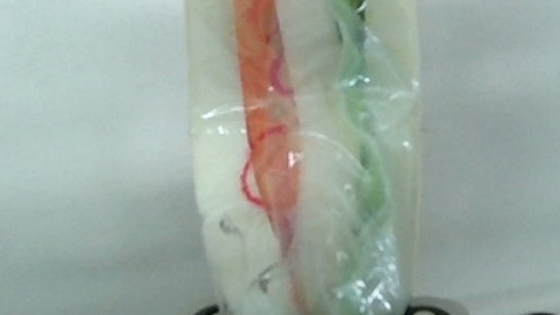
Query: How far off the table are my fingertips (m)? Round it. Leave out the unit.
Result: 0.09
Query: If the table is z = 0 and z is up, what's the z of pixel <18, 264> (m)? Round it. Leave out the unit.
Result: 0.00
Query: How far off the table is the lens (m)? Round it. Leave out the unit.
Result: 0.24
